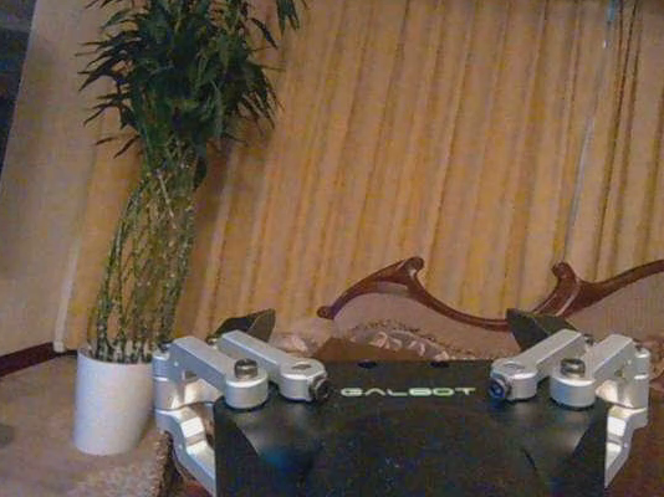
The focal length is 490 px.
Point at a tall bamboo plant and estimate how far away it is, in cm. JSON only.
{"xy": [182, 40], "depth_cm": 177.6}
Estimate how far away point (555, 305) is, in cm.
185.5
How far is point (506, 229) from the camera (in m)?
2.394
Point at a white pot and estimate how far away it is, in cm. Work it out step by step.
Pixel: (112, 390)
Edges: (111, 453), (116, 363)
Size in the image = sqrt((116 - 111)**2 + (453 - 363)**2) = 90 px
Physical size ~ 34.1 cm
Depth = focal length * physical size / size in the image = 490 * 34.1 / 90 = 185.7 cm
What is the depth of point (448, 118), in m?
2.446
